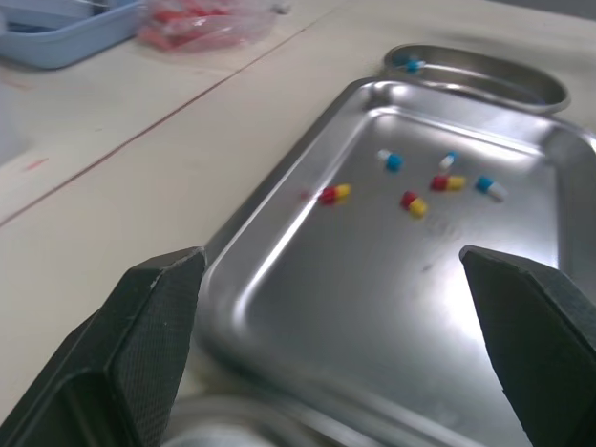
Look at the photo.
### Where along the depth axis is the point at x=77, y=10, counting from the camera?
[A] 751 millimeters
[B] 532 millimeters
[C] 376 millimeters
[C]

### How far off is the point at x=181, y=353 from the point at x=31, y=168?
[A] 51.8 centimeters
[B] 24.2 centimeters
[B]

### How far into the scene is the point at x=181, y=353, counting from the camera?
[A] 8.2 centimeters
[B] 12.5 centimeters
[A]

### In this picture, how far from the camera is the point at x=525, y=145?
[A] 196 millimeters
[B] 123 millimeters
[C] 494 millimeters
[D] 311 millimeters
[D]

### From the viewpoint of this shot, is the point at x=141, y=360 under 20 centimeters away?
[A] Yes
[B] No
[A]

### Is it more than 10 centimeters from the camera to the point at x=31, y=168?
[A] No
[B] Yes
[B]

